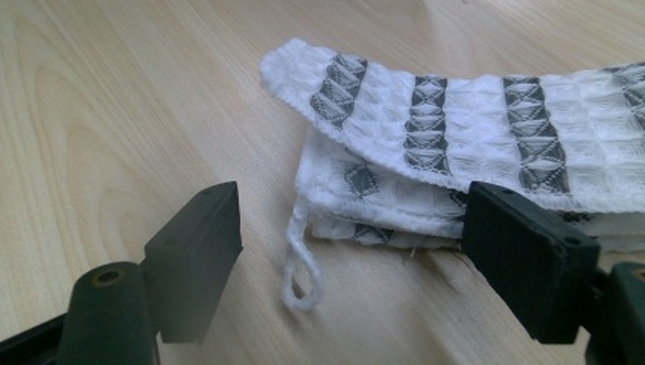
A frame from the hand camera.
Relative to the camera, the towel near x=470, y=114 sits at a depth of 12.5cm.
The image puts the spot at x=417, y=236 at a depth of 11.3cm.
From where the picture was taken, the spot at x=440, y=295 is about 11.2cm away.
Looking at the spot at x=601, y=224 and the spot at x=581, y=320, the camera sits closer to the spot at x=581, y=320.
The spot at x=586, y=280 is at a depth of 6.3cm.
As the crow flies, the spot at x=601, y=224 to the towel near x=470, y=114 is 5.5cm.
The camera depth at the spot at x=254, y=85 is 15.4cm.
